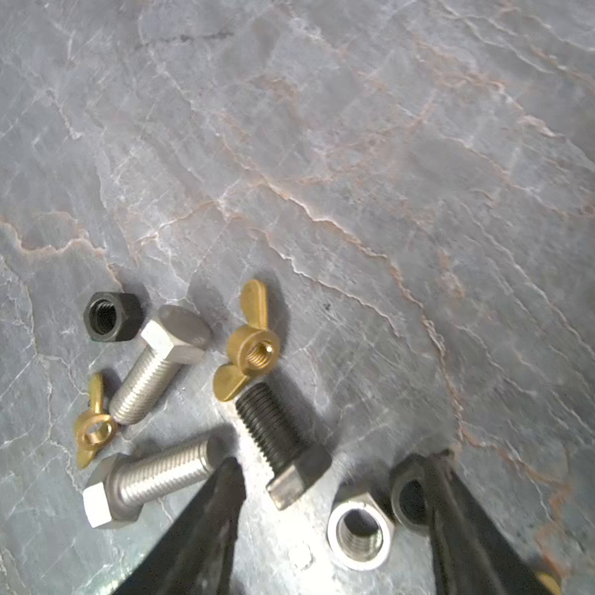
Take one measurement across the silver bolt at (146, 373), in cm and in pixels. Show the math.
Real size: about 5.3 cm
Opposite edges: (111, 415), (196, 315)
Size in the image = sqrt((196 - 111)^2 + (415 - 315)^2) = 131 px
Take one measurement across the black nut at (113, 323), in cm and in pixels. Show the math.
Real size: about 2.0 cm
Opposite edges: (113, 292), (113, 341)
Size in the image = 341 - 292 = 49 px
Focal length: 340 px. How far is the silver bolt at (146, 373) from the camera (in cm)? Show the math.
Distance from the camera = focal length * real size / size in the image = 340 * 5.3 / 131 = 13.8 cm
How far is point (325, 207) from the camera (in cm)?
14.3
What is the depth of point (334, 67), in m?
0.146
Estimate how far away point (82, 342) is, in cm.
16.4
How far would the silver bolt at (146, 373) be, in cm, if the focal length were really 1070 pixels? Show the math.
Distance from the camera = focal length * real size / size in the image = 1070 * 5.3 / 131 = 43.3 cm
